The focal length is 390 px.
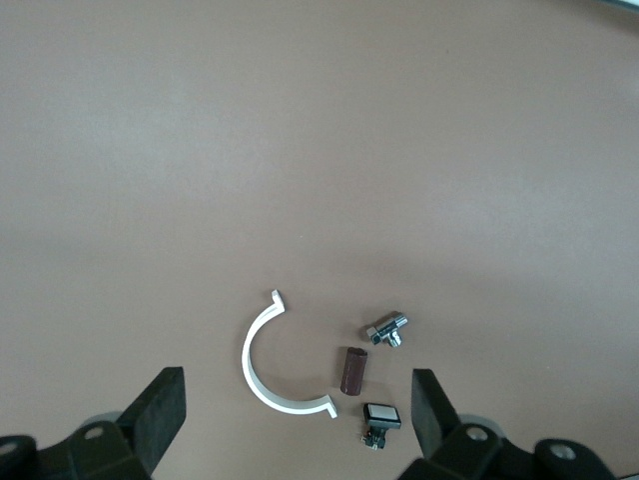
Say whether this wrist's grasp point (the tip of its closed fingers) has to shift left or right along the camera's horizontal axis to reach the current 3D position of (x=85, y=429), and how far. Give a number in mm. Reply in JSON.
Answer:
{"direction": "left", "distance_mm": 54}

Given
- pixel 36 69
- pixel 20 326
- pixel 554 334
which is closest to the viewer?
pixel 36 69

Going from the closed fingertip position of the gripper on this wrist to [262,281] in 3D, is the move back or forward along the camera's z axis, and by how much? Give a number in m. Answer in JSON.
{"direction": "forward", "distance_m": 0.377}

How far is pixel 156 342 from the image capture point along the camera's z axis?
1.769ft

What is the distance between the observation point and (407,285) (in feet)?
1.830

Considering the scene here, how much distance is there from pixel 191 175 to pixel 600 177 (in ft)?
1.917

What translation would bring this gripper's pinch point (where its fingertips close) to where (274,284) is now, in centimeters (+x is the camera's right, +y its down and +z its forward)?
(-5.8, -0.6, 37.9)

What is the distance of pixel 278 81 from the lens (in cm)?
51.2

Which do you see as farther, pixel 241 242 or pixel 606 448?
pixel 606 448

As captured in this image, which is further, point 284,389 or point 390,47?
point 284,389

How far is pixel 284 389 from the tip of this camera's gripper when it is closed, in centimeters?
42.7

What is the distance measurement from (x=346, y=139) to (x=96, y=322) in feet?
1.399

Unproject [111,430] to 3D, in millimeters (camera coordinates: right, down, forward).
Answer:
(-58, 51, 106)

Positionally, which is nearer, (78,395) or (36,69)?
(36,69)

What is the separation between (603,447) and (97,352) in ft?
2.576

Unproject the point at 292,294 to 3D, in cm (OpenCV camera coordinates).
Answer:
(-4.3, 7.1, 54.6)

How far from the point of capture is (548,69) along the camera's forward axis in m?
0.537

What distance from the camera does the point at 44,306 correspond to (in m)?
0.522

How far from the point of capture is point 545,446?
100 millimetres

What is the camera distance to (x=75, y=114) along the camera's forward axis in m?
0.497

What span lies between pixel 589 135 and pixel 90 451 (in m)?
0.669

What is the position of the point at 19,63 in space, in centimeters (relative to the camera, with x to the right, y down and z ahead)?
(-38.3, -22.8, 48.5)

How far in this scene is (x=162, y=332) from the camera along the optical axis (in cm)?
53.9

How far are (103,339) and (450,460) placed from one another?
560 mm

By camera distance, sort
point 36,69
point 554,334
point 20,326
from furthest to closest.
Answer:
point 554,334, point 20,326, point 36,69

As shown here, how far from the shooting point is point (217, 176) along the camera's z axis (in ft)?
1.705

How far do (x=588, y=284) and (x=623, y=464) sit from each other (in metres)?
0.306
